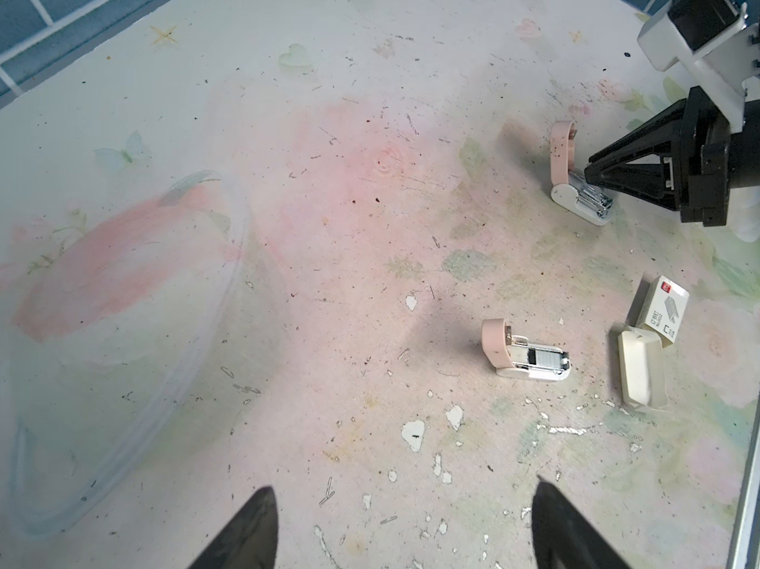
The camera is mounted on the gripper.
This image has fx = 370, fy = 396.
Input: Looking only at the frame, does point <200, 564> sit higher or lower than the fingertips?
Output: In the frame, point <200, 564> appears lower than the fingertips.
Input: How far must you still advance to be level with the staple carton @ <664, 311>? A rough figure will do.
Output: About 22 cm along the axis.
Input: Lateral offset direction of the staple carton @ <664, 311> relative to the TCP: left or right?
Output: My answer: right.
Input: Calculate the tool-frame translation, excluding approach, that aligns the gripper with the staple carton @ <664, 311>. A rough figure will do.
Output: Move 24 cm right and 8 cm down.
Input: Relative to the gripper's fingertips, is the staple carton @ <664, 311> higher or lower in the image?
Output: The staple carton @ <664, 311> is higher in the image.
